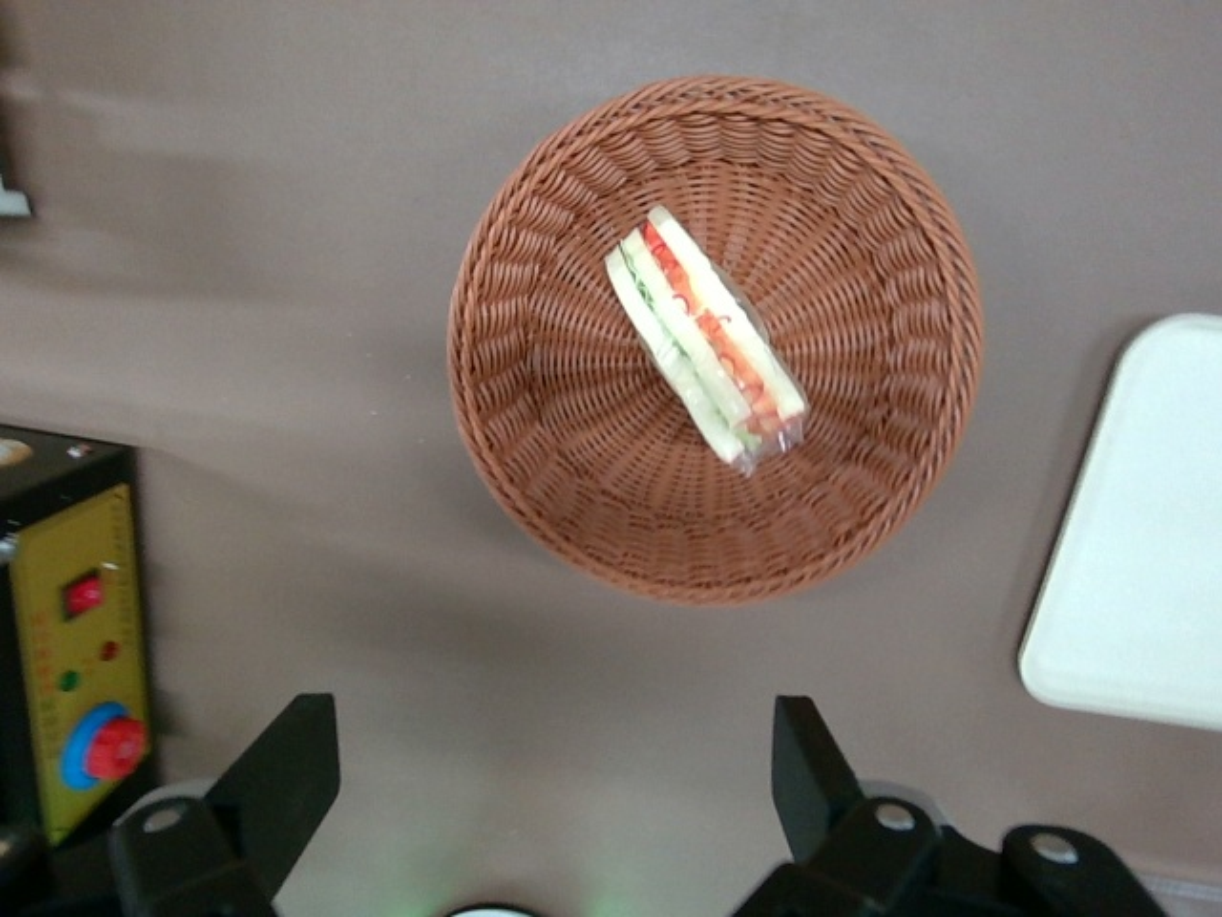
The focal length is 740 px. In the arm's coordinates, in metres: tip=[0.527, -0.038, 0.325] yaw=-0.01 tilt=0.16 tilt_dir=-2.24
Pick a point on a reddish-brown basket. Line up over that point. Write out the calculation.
Reddish-brown basket: pixel (795, 191)
Spot straight below the gripper: (642, 408)
Gap right in the picture ≈ 0.087 m
Gap up in the picture ≈ 0.127 m
Picture right, in the arm's axes = (cos(yaw), sin(yaw)) = (cos(-0.01), sin(-0.01)) = (1.000, -0.010)
Picture up, in the arm's axes = (-sin(yaw), cos(yaw)) = (0.010, 1.000)
Move = gap right · picture right + gap up · picture up = 0.087 · (1.000, -0.010) + 0.127 · (0.010, 1.000) = (0.088, 0.126) m
New position = tip + move = (0.527, -0.038) + (0.088, 0.126) = (0.615, 0.088) m
Length of the move = √(0.088² + 0.126²) = 0.154 m
Lined up to begin with (within 0.02 m)? 0.154 ≥ 0.02, so no
